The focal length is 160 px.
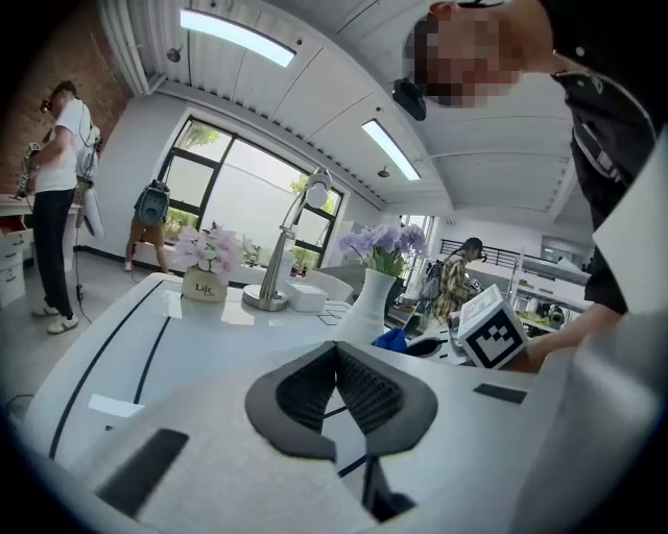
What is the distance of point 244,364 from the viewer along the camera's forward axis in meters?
0.209

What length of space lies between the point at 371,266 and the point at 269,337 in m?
0.262

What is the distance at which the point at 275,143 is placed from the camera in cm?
232.2

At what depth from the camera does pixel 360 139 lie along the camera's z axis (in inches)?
84.15

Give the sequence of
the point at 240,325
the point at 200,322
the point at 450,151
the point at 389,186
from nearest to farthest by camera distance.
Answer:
the point at 200,322 → the point at 240,325 → the point at 450,151 → the point at 389,186

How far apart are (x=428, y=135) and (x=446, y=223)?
4.080 m

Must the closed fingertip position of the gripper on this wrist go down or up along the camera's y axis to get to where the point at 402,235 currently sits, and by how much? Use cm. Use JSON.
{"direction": "up", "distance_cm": 10.7}

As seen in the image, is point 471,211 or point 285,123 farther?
point 471,211

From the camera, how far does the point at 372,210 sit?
4.083 metres

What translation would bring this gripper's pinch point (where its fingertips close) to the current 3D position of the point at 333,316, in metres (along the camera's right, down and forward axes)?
(-0.013, 0.136, 0.459)

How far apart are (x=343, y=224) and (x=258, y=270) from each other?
6.721ft

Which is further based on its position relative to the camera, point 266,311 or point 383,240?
point 266,311

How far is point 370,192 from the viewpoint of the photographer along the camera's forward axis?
382.9 centimetres

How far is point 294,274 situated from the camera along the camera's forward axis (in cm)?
323.4

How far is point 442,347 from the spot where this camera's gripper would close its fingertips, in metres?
0.163

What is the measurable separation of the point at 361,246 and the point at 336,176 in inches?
137.47

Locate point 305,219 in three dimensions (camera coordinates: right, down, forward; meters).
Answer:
(-0.659, -1.038, 3.422)

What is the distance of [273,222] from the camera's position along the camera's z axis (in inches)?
118.22

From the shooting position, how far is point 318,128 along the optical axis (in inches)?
83.13

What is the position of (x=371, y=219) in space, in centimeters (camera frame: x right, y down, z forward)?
(98.8, -125.9, 413.0)

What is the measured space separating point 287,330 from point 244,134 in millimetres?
3373

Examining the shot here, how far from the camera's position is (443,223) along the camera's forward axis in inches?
187.50

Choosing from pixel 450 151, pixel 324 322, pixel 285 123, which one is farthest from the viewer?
pixel 285 123

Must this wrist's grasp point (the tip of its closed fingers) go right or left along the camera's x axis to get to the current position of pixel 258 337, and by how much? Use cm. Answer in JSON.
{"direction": "left", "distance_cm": 16.9}

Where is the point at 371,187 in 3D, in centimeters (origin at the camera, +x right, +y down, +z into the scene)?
(91.6, -198.6, 368.2)

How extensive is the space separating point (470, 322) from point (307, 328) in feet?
1.244

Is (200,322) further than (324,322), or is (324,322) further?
(324,322)
